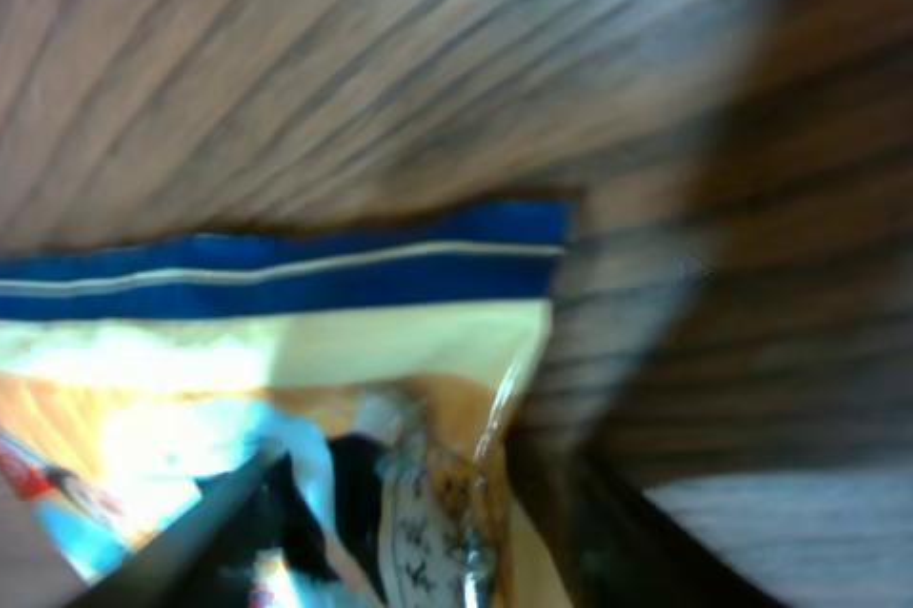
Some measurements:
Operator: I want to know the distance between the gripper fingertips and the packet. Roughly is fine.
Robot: About 4 cm.
